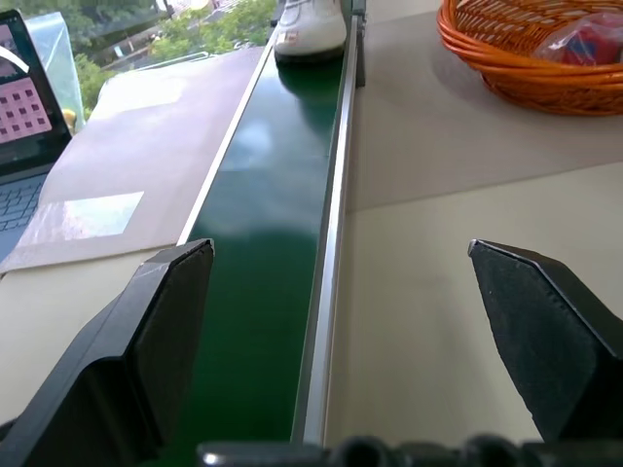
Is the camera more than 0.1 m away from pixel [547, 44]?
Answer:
yes
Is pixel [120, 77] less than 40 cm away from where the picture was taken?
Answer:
no
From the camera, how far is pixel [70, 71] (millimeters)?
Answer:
864 mm
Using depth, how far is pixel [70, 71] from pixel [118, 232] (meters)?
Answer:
0.738 m
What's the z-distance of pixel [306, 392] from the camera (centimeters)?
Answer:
14.3 cm
